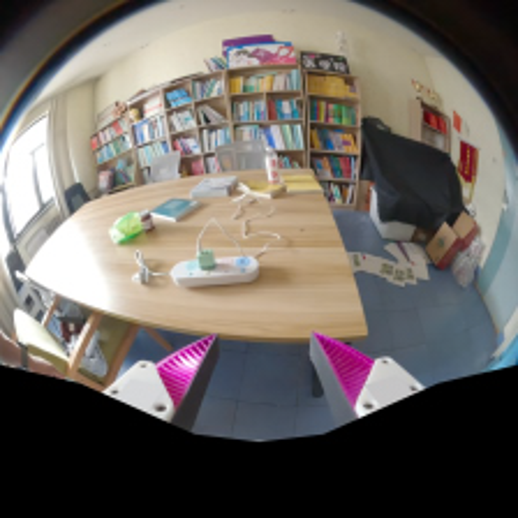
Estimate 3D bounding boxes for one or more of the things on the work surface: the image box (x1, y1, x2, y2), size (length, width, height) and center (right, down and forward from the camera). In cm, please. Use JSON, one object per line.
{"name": "white power strip", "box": [171, 257, 259, 287], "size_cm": [23.4, 6.9, 4.1], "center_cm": [-11.7, 4.0, 53.0]}

